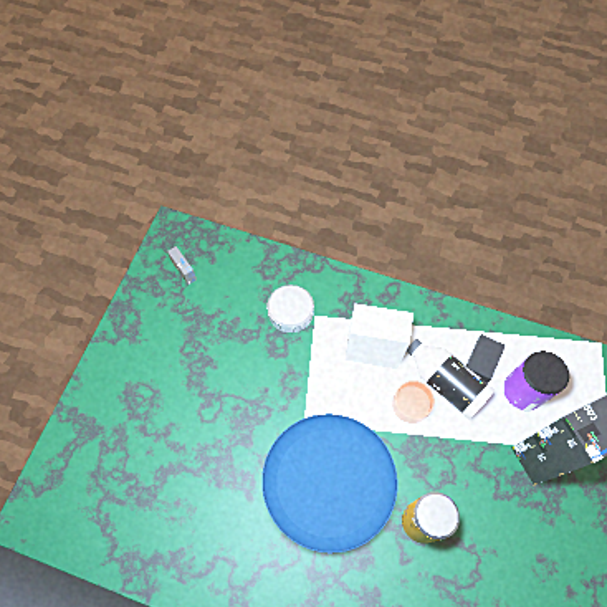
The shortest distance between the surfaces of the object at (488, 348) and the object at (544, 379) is 24 mm.
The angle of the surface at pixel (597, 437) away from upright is 90°.
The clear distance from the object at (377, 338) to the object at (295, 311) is 72 mm.
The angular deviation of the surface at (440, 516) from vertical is 90°.
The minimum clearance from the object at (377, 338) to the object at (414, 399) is 34 mm.
